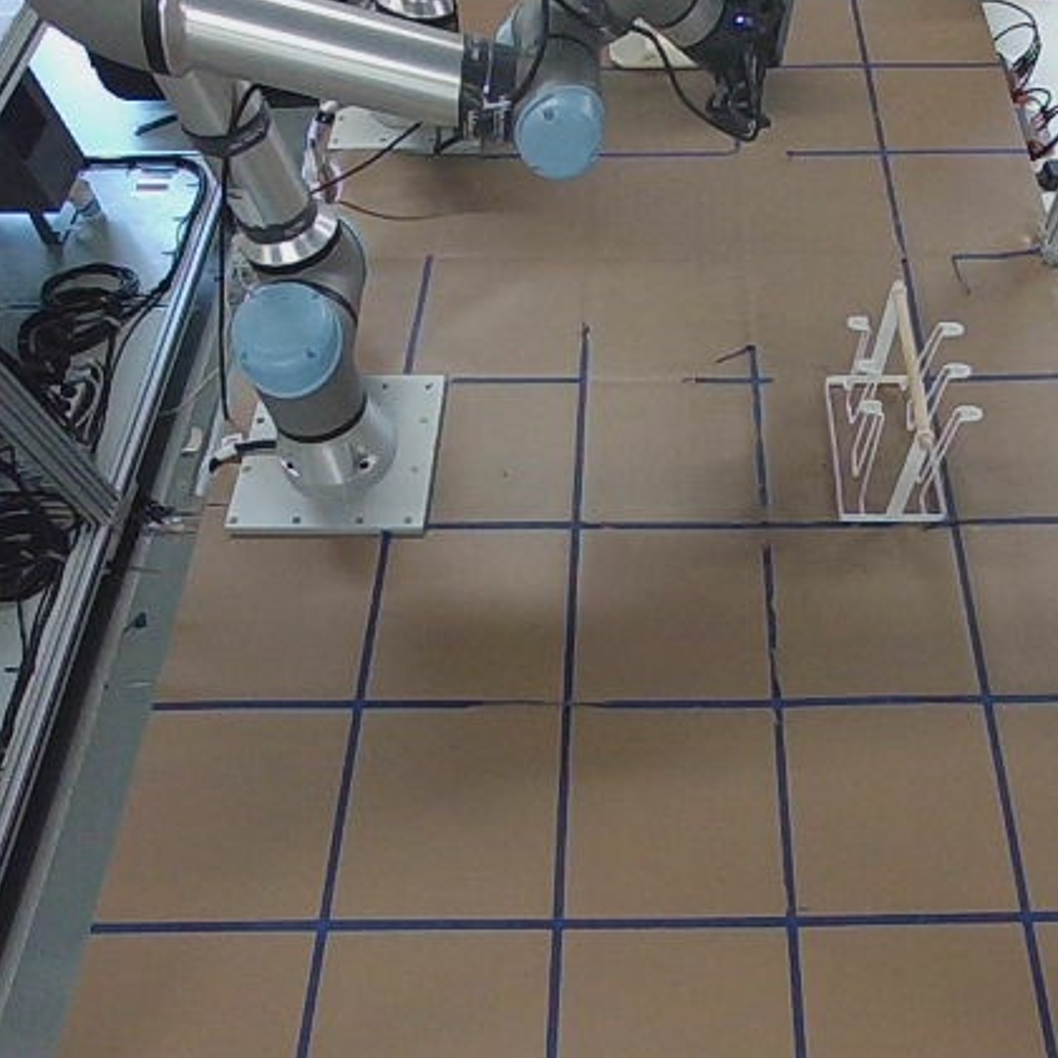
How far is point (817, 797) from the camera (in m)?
1.006
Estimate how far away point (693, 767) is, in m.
1.025
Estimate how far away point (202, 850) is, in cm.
98.4
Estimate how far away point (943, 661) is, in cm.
108.3
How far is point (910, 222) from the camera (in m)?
1.451
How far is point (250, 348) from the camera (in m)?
1.021
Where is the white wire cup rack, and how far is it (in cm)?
(887, 437), 124.7 cm
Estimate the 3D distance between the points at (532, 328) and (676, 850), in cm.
77.3
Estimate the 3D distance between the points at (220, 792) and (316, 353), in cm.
49.2
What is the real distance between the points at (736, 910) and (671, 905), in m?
0.067
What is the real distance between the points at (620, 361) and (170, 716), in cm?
72.8
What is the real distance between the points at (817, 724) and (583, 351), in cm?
63.2
